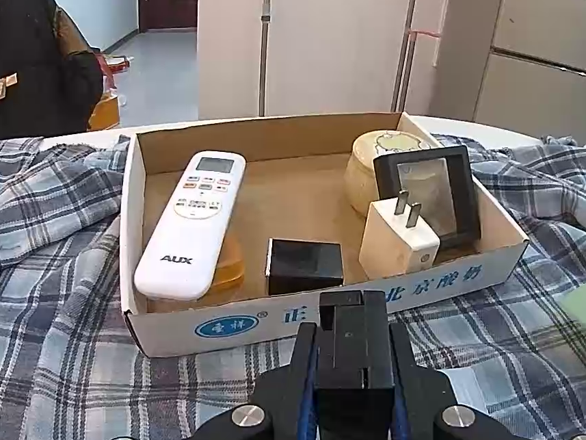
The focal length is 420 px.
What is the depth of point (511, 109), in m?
1.203
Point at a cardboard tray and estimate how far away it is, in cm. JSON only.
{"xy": [230, 330], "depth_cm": 19.6}
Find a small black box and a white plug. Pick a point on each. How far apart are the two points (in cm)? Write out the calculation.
Small black box: pixel (305, 268), depth ≈ 22.2 cm
White plug: pixel (397, 237), depth ≈ 22.9 cm
Gap in the image plane ≈ 5.2 cm
Depth gap = 22.9 - 22.2 = 0.7 cm
Distance = √(gap in the image plane² + depth gap²) = √(5.2² + 0.7²) = 5.2 cm
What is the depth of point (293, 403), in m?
0.079
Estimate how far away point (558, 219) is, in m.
0.339
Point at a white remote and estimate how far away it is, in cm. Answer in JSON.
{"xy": [192, 230], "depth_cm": 22.0}
